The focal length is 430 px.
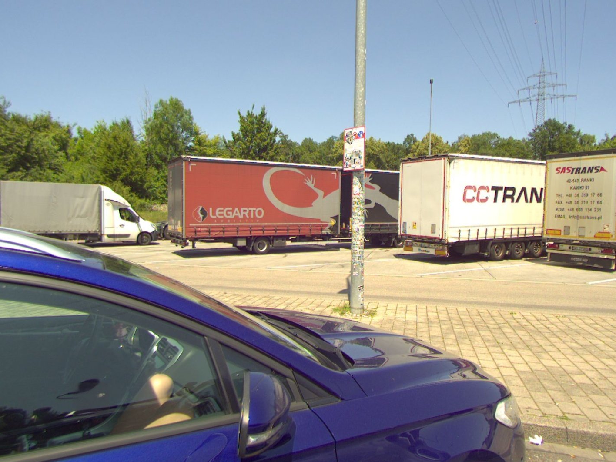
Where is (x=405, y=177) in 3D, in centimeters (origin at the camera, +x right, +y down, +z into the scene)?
(396, -210, 1756)

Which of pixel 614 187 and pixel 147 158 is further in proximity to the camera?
pixel 147 158

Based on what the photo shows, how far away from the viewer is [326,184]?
68.2ft

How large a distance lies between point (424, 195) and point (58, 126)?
4138 centimetres

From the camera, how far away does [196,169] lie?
17.4 m

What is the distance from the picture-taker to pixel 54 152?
132 ft

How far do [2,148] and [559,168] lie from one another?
4134 centimetres

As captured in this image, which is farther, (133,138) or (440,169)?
(133,138)

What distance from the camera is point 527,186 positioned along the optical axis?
725 inches

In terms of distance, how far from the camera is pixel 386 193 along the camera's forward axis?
900 inches

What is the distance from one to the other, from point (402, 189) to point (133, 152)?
27.6m

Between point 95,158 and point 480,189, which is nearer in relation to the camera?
point 480,189

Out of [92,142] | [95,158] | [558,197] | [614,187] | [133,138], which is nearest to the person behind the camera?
[614,187]

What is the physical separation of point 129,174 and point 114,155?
2066 mm

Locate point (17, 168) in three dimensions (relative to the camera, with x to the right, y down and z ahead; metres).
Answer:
(-24.58, -5.12, 35.82)

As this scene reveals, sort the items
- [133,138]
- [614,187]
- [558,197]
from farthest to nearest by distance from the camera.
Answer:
1. [133,138]
2. [558,197]
3. [614,187]

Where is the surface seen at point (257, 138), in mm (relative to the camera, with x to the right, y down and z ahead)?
(-5168, -8982, 43248)

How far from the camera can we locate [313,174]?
20394 millimetres

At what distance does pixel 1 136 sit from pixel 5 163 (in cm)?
225

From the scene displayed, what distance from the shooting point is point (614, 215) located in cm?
1435

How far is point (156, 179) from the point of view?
40775 millimetres

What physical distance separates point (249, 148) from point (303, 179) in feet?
80.9

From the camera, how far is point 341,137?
6.64 m
